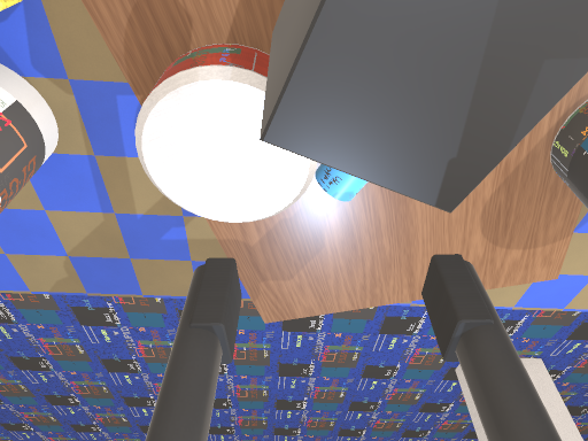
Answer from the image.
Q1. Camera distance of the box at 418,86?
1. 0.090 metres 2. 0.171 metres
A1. 1

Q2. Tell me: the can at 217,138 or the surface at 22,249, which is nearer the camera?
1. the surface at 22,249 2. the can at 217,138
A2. 2

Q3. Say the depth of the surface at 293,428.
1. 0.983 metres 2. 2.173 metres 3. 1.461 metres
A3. 2

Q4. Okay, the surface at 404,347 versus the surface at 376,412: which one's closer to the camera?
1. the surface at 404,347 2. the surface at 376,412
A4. 1

